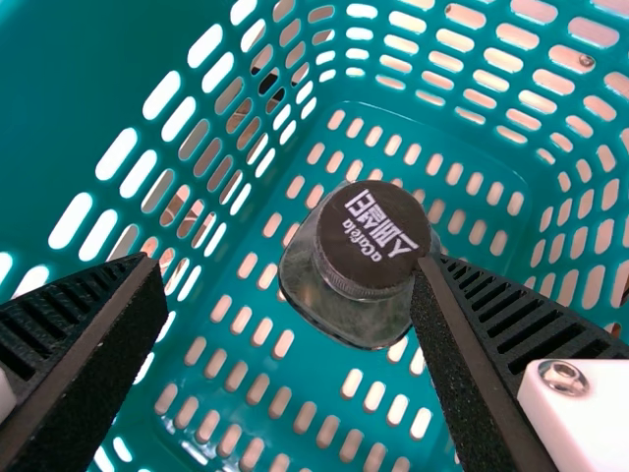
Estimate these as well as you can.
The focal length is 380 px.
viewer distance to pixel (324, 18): 26 centimetres
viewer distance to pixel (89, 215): 17 centimetres
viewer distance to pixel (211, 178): 23 centimetres
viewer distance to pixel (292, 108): 28 centimetres
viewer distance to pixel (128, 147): 17 centimetres
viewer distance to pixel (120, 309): 9 centimetres
